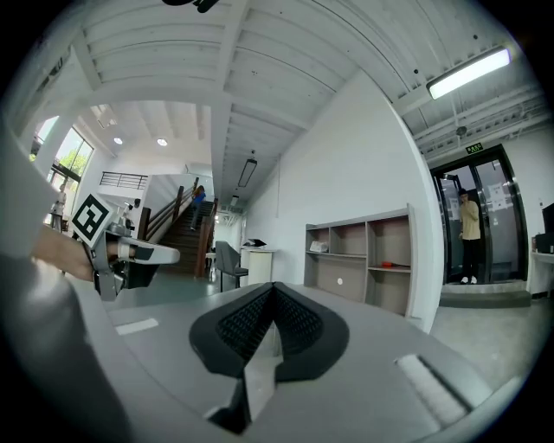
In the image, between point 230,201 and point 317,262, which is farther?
point 230,201

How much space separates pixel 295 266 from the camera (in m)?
1.571

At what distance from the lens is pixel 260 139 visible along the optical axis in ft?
6.909

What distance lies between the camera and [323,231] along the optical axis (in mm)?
1203

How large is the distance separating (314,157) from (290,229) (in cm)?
99.0

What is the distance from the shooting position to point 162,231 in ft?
10.019

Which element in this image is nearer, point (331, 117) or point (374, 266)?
point (374, 266)

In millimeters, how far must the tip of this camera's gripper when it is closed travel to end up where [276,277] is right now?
2069

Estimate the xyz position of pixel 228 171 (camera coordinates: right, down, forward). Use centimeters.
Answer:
(-129.1, -126.2, 319.2)

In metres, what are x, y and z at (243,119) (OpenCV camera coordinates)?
(-0.517, -1.534, 1.686)

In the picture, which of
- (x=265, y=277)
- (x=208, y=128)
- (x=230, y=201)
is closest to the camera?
(x=265, y=277)

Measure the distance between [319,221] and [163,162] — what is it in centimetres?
491.4

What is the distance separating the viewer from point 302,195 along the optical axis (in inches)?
64.57

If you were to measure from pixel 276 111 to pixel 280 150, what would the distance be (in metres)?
1.004

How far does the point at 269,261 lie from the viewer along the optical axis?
164.0 cm

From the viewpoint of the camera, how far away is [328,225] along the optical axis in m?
1.008

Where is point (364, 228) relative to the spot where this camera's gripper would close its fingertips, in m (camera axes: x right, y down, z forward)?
(0.621, 0.010, 0.714)

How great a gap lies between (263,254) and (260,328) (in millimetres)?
1567

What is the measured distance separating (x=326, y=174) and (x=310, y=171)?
1.054 feet

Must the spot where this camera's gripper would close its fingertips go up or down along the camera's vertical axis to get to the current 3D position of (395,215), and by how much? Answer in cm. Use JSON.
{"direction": "up", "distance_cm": 7.9}

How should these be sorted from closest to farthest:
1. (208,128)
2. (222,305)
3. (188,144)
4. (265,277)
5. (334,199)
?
(222,305) < (334,199) < (265,277) < (208,128) < (188,144)

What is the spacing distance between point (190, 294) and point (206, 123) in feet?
10.743

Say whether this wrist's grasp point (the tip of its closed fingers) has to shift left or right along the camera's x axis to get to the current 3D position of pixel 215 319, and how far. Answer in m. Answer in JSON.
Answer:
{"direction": "left", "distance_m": 0.023}

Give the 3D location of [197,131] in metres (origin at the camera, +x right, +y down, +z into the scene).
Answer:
(-1.863, -2.061, 2.444)

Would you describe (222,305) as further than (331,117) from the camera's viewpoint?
No

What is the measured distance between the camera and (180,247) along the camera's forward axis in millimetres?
3094

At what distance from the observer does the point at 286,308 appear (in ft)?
0.264
